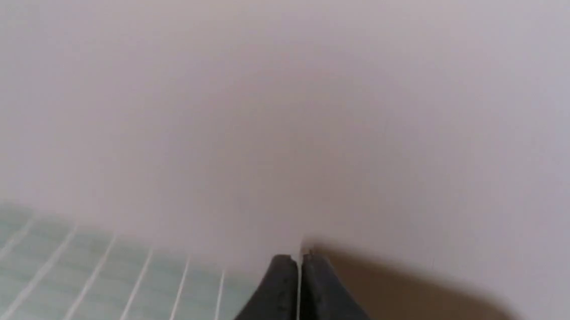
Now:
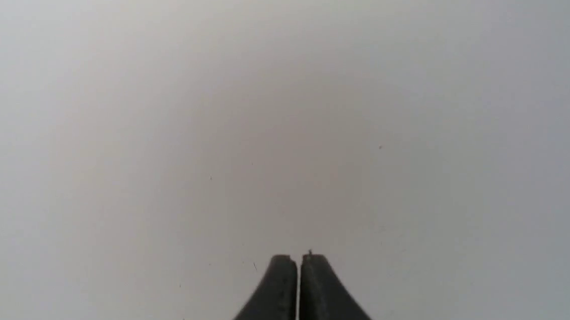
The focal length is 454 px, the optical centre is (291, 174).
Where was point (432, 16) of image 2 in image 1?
out of view
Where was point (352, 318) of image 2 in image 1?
on the gripper
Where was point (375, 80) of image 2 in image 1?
out of view
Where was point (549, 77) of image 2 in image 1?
out of view
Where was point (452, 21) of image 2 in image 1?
out of view
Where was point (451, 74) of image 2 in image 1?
out of view
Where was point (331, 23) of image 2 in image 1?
out of view
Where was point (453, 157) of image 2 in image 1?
out of view
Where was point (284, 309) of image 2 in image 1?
on the gripper
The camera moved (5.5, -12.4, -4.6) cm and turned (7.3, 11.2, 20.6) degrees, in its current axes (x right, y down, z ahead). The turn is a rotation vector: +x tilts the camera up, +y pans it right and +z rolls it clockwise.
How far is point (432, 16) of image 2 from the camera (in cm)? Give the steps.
Same point in image 1: out of view, so can't triangulate
Depth by eye ~ 27.2 cm
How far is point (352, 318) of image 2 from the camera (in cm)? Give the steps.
Same point in image 1: it moves with the camera, so can't triangulate
Depth by eye ~ 8.5 cm
